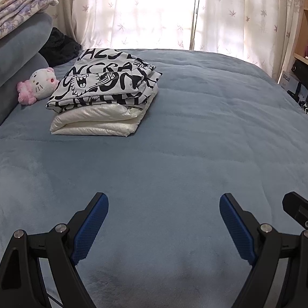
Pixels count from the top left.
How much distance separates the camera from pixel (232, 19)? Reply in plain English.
I'd estimate 102.8cm.
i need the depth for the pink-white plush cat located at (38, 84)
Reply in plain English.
Approximately 64.4cm.
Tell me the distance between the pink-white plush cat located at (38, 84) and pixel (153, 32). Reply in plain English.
Around 115.0cm, point to point.
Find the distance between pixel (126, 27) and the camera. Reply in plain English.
It's roughly 122.8cm from the lens.
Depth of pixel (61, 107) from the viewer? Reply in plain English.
Somewhere near 46.9cm.
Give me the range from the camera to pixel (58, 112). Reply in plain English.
Somewhere near 48.6cm.
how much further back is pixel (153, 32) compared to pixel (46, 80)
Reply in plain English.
About 59.7cm further away.
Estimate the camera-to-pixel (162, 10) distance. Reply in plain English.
Somewhere near 109.5cm.
